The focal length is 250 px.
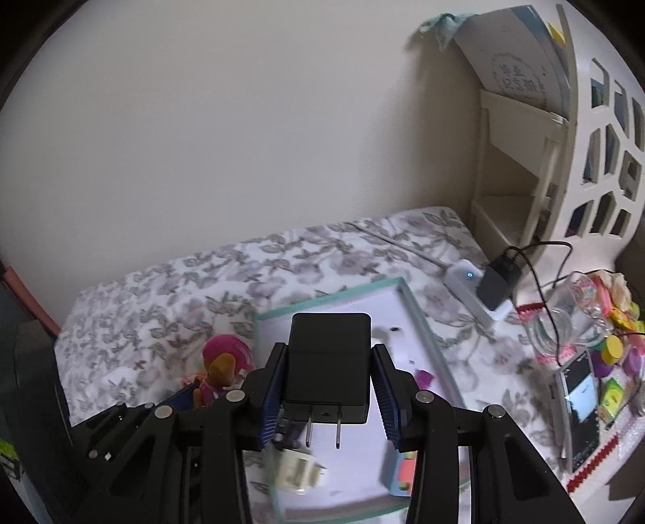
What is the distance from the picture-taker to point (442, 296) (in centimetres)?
35.3

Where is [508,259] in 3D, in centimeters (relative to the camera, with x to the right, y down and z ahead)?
(22.9, -3.2, 25.0)

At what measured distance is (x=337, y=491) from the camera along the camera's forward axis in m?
0.20

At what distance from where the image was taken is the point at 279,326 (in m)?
0.37

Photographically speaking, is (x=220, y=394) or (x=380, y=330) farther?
(x=380, y=330)

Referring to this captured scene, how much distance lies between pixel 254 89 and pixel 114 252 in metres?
0.59

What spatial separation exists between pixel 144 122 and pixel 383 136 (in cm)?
48.1

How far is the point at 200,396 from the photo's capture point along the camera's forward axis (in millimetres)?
153

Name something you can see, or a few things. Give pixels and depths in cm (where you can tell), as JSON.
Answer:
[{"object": "white shelf", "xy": [524, 169]}, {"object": "power strip", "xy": [462, 282], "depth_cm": 32.9}, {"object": "black plug adapter", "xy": [329, 364], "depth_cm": 10.5}, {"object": "jar", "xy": [564, 322]}, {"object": "toy dog", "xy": [224, 370], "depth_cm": 14.9}]

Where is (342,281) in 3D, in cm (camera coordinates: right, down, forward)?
(2.5, -0.5, 40.8)

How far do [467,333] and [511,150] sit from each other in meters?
0.34

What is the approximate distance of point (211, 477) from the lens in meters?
0.04

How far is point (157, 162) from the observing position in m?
0.38

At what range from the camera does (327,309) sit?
1.212ft

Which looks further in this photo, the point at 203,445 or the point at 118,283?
the point at 118,283

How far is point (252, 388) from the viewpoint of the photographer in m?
0.09

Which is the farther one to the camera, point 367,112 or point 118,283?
point 118,283

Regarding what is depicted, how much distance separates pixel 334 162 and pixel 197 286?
37.4 centimetres
